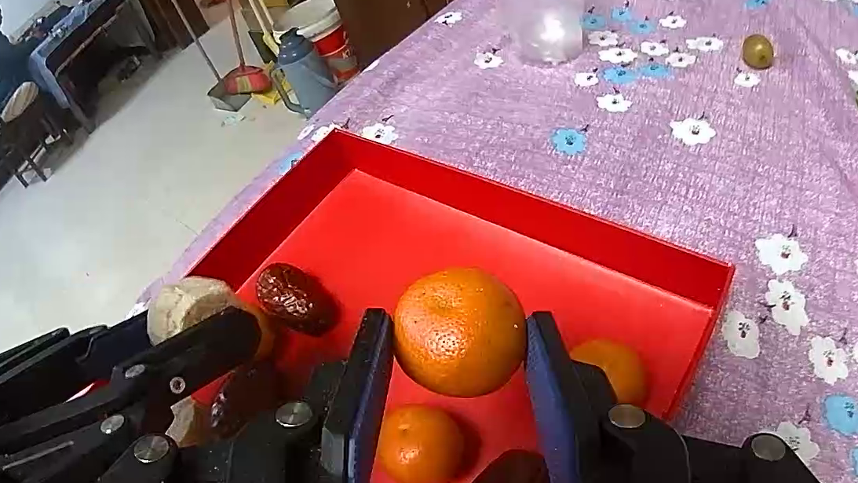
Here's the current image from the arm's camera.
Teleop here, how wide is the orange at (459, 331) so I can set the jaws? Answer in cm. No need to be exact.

I'd estimate 3 cm.

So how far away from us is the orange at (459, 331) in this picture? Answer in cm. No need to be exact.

Looks like 11 cm.

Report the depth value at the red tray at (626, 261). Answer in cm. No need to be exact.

The camera is 20 cm from the red tray at (626, 261).

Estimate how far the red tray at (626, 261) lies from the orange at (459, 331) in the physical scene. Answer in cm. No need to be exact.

That's roughly 12 cm.

